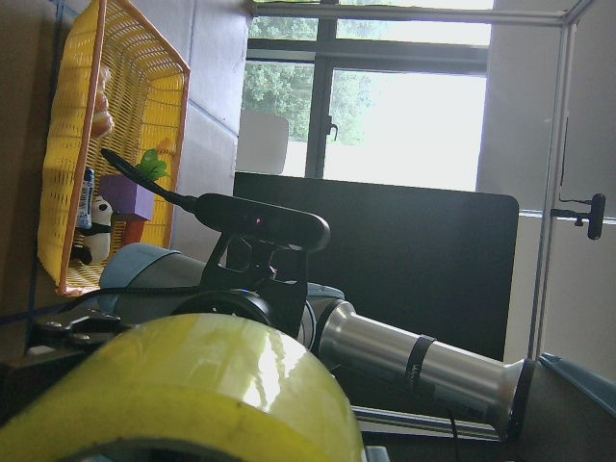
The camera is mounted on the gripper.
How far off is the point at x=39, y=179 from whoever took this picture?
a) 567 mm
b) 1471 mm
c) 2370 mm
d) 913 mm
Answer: a
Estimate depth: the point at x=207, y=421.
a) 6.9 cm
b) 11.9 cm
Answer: b
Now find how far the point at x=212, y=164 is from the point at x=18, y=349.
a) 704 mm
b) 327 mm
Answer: a
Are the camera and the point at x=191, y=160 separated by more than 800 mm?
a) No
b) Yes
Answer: b
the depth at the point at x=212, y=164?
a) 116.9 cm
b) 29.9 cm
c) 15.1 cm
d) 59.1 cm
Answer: a
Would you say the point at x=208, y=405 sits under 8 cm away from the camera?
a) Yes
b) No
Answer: b
